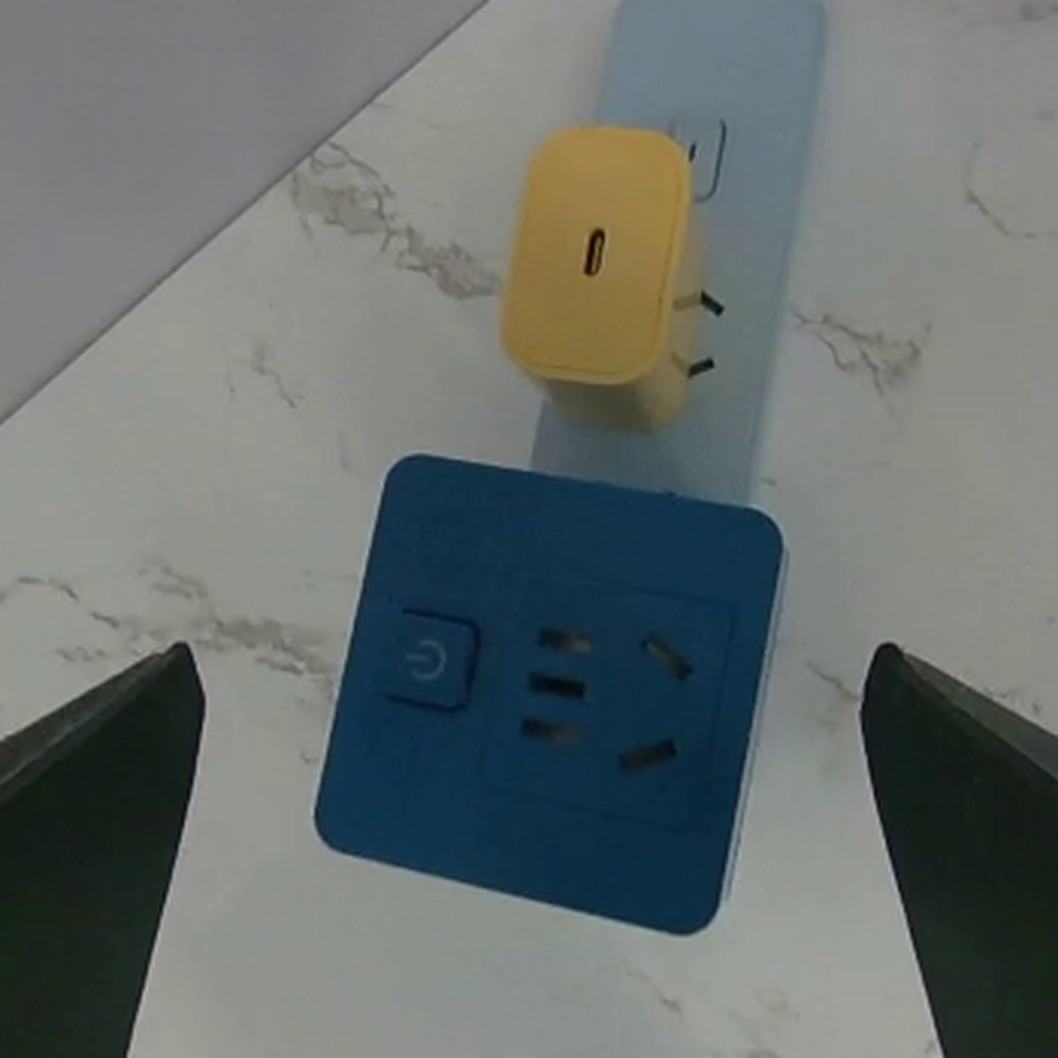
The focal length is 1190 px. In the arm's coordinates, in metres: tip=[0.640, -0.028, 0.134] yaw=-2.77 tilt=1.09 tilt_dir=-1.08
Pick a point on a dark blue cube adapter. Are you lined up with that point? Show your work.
Dark blue cube adapter: pixel (548, 730)
Spot straight below the gripper: (556, 693)
Error right in the picture ≈ -0.002 m
Error up in the picture ≈ -0.006 m
Picture right, in the arm's axes = (cos(yaw), sin(yaw)) = (cos(-2.77), sin(-2.77)) = (-0.932, -0.363)
Picture up, in the arm's axes = (-sin(yaw), cos(yaw)) = (0.363, -0.932)
Move = error right · picture right + error up · picture up = -0.002 · (-0.932, -0.363) + (-0.006) · (0.363, -0.932) = (0.000, 0.006) m
Target = tip + move = (0.640, -0.028) + (0.000, 0.006) = (0.640, -0.022) m
Length of the move = √(0.000² + 0.006²) = 0.006 m
Lined up (within 0.02 m)? 0.006 < 0.02, so yes
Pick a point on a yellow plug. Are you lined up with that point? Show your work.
Yellow plug: pixel (603, 270)
Spot straight below the gripper: (556, 693)
Error right in the picture ≈ 0.006 m
Error up in the picture ≈ 0.067 m
Picture right, in the arm's axes = (cos(yaw), sin(yaw)) = (cos(-2.77), sin(-2.77)) = (-0.932, -0.363)
Picture up, in the arm's axes = (-sin(yaw), cos(yaw)) = (0.363, -0.932)
Move = error right · picture right + error up · picture up = 0.006 · (-0.932, -0.363) + 0.067 · (0.363, -0.932) = (0.019, -0.065) m
Target = tip + move = (0.640, -0.028) + (0.019, -0.065) = (0.659, -0.093) m
Length of the move = √(0.019² + (-0.065)²) = 0.068 m
Lined up (within 0.02 m)? 0.068 ≥ 0.02, so no
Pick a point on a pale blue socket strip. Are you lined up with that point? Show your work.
Pale blue socket strip: pixel (766, 92)
Spot straight below the gripper: (556, 693)
Error right in the picture ≈ 0.033 m
Error up in the picture ≈ 0.125 m
Picture right, in the arm's axes = (cos(yaw), sin(yaw)) = (cos(-2.77), sin(-2.77)) = (-0.932, -0.363)
Picture up, in the arm's axes = (-sin(yaw), cos(yaw)) = (0.363, -0.932)
Move = error right · picture right + error up · picture up = 0.033 · (-0.932, -0.363) + 0.125 · (0.363, -0.932) = (0.015, -0.128) m
Target = tip + move = (0.640, -0.028) + (0.015, -0.128) = (0.655, -0.156) m
Length of the move = √(0.015² + (-0.128)²) = 0.129 m
Lined up (within 0.02 m)? 0.129 ≥ 0.02, so no
